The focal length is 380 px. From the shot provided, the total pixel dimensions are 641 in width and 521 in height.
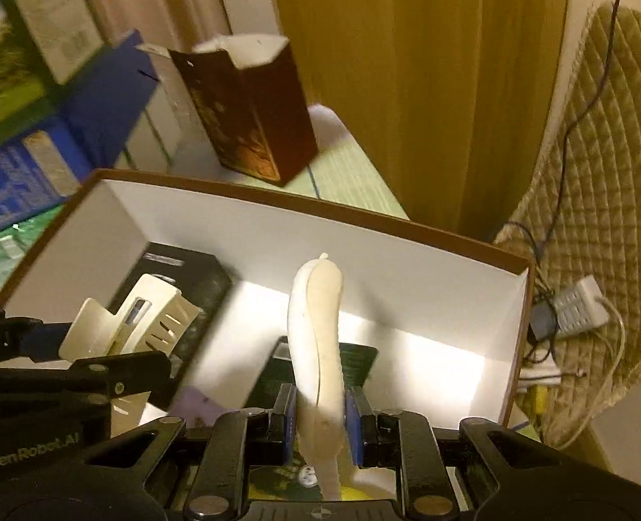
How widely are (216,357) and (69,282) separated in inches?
5.93

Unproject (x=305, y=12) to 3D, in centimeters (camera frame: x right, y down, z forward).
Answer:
(-1.7, -31.2, 40.4)

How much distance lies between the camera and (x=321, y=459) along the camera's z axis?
0.118 meters

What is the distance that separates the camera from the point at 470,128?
0.622 m

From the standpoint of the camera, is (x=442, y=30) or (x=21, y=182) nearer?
(x=21, y=182)

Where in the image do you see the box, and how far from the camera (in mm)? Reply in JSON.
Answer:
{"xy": [424, 277], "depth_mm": 215}

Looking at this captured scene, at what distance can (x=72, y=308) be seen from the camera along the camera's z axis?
0.288m

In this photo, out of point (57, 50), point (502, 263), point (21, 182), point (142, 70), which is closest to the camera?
point (502, 263)

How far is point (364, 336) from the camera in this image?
0.921ft

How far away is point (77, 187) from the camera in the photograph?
29.6 cm

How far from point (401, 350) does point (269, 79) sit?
0.843ft

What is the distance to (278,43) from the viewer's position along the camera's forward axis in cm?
31.6

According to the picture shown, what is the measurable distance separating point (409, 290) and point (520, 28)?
0.550 metres

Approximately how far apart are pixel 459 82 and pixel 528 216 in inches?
12.29

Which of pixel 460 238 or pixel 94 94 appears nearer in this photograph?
pixel 460 238

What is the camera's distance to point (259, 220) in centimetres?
24.7

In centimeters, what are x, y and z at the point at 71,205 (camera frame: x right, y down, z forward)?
(-21.1, -5.2, 27.4)

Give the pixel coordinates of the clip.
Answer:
(133, 323)

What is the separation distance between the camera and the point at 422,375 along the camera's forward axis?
0.255 m
